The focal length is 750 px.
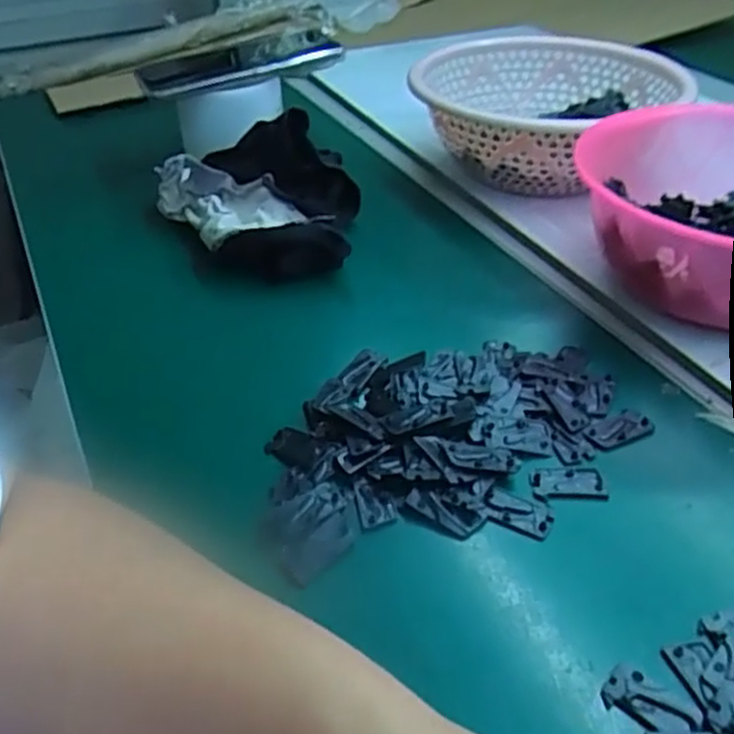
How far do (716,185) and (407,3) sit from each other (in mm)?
585

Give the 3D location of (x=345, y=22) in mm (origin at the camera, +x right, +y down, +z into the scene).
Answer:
(-27, -424, 922)

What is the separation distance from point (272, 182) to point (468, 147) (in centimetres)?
14.0

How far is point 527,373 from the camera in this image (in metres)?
0.403

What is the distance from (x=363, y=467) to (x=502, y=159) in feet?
0.874

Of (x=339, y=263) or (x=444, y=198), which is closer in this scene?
(x=339, y=263)

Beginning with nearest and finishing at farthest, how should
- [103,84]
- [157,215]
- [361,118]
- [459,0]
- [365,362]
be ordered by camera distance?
[365,362] < [157,215] < [361,118] < [103,84] < [459,0]

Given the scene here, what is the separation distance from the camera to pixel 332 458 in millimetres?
365

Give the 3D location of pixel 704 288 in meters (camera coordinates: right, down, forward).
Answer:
(0.174, -0.040, 0.386)

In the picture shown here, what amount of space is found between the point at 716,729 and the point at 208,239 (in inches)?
15.47

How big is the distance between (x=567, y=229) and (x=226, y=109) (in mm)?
288

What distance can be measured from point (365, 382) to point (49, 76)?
2.198 ft

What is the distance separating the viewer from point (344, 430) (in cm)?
37.6

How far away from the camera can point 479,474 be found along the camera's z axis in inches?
13.76

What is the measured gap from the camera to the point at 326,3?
2.963ft

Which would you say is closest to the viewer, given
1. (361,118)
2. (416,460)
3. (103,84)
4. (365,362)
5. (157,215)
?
(416,460)

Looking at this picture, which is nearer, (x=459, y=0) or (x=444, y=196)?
(x=444, y=196)

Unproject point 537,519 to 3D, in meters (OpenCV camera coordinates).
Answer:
(0.077, 0.068, 0.335)

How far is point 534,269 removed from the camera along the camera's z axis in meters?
0.497

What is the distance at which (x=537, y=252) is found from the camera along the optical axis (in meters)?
0.507

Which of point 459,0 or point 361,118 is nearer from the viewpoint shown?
point 361,118

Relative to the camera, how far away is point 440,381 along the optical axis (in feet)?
1.293

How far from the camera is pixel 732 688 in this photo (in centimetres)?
26.9
